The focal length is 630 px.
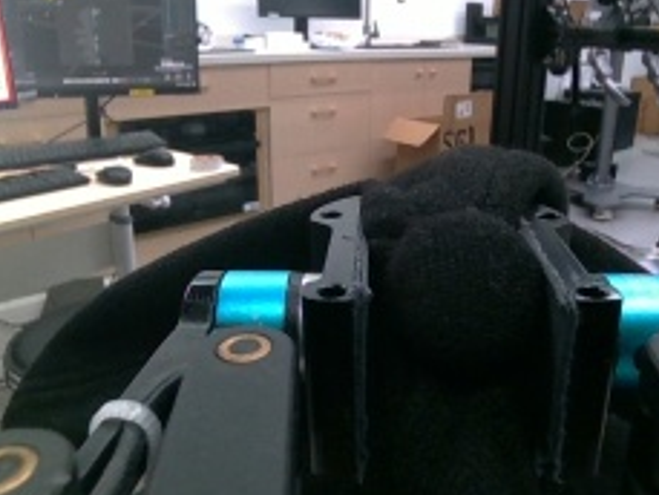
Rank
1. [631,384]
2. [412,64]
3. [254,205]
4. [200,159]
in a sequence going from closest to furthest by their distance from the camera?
1. [631,384]
2. [200,159]
3. [254,205]
4. [412,64]

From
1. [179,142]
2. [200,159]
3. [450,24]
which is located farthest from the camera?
[450,24]

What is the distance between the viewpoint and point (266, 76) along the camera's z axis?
2.69 meters

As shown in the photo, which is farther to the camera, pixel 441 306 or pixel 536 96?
pixel 536 96

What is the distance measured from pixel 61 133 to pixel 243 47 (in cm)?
94.5

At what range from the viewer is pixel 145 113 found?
7.964 feet

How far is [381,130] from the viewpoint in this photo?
3.14m

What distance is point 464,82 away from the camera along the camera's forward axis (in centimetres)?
339.5

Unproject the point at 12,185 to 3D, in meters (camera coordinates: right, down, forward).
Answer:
(-0.658, -0.131, 1.347)

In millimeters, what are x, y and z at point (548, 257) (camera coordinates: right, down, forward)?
(31, 1, 88)

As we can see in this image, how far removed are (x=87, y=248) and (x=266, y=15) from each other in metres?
1.68

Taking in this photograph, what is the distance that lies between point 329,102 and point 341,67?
17.0 cm

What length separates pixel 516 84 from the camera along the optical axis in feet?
4.12

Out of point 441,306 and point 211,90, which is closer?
point 441,306

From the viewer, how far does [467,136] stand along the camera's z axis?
3.01 meters

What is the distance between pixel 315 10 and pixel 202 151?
1.04 meters

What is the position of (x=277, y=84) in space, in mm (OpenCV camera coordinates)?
(-222, -712, 2729)

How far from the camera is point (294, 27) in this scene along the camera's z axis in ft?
10.22

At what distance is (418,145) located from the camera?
9.476 ft

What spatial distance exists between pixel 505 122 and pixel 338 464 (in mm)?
1310

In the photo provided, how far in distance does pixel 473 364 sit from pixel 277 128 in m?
2.77

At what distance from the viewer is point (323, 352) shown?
0.08 m

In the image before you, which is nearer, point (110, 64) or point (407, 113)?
point (110, 64)
